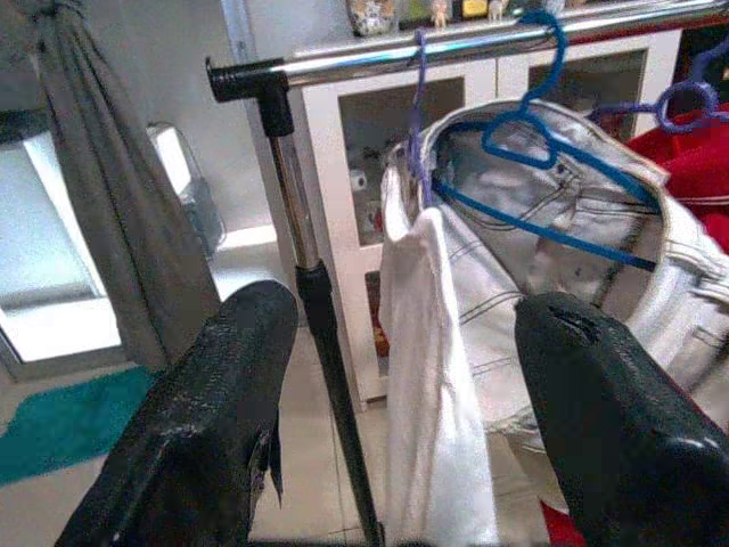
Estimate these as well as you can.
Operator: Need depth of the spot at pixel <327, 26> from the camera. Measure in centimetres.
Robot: roughly 102.9 cm
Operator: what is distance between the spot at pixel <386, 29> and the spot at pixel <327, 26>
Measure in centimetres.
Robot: roughly 13.2 cm
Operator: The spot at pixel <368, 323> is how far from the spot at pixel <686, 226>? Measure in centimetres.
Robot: roughly 76.9 cm
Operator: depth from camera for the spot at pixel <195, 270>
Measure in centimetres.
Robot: roughly 112.0 cm
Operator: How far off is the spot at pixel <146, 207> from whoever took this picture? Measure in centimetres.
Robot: roughly 103.0 cm
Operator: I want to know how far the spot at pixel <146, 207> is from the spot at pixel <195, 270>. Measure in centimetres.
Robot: roughly 18.2 cm
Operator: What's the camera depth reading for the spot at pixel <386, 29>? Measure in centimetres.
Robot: roughly 101.8 cm
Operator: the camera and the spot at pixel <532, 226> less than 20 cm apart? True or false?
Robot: false
